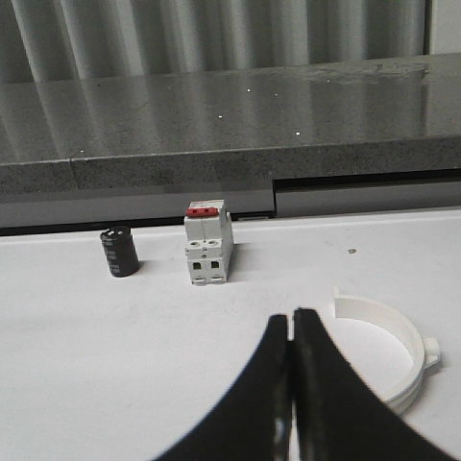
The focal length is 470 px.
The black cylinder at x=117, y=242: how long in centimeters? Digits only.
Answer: 5.3
